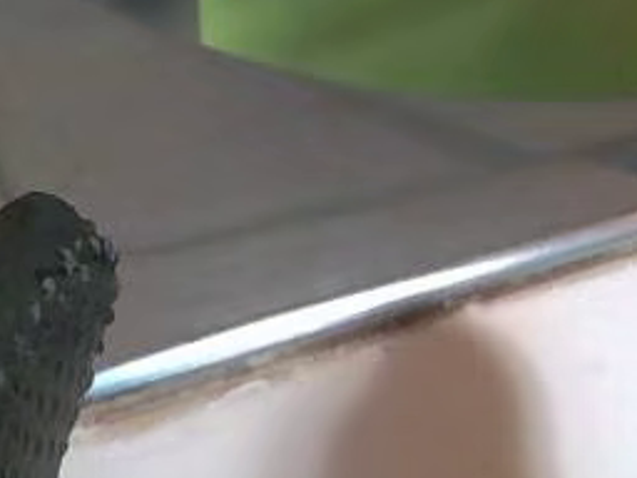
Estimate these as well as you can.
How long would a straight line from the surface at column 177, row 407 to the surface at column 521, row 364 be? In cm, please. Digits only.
4.7
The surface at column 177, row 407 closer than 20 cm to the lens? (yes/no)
Yes.
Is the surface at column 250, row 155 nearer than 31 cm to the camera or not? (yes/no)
Yes.
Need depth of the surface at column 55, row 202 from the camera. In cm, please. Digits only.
9.5
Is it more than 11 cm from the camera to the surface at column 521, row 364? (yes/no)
Yes.
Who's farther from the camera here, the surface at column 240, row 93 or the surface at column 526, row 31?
surface at column 526, row 31
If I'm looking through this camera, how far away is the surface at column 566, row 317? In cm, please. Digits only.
14.6
